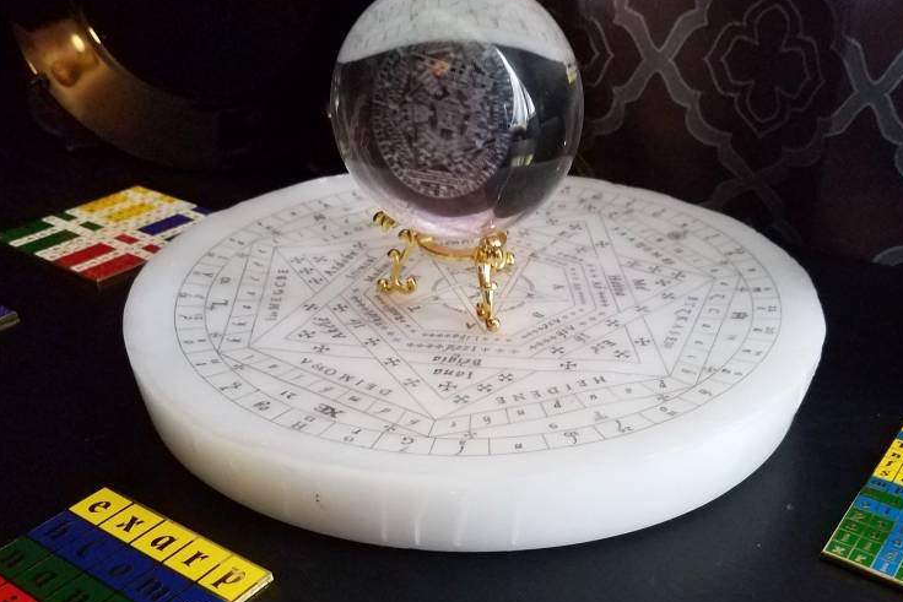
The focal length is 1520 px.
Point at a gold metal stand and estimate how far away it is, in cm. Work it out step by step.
Pixel: (476, 255)
Edges: (372, 220), (492, 276)
Size in the image = √((492 − 372)² + (276 − 220)²) = 132 px
Real size ≈ 4.6 cm
Distance = focal length × real size / size in the image = 1520 × 4.6 / 132 = 53.0 cm
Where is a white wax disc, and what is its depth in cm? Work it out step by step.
Pixel: (455, 399)
Edges: (134, 369), (816, 364)
Size in the image = √((816 − 134)² + (369 − 364)²) = 682 px
Real size ≈ 22.1 cm
Distance = focal length × real size / size in the image = 1520 × 22.1 / 682 = 49.3 cm
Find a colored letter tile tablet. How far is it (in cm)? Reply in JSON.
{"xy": [103, 592], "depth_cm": 44.0}
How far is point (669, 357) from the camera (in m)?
0.502
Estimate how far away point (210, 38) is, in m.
0.684
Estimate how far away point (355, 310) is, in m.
0.530
